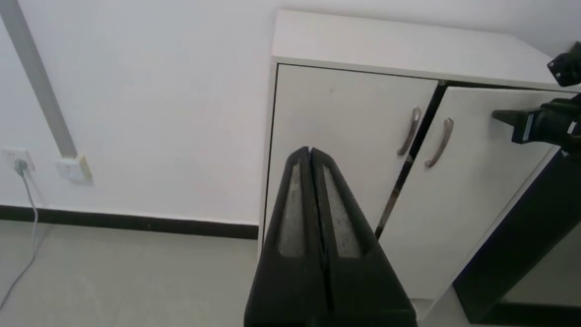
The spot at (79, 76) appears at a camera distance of 69.2cm.
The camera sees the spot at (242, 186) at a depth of 89.2cm.
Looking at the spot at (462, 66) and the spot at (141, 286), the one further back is the spot at (141, 286).
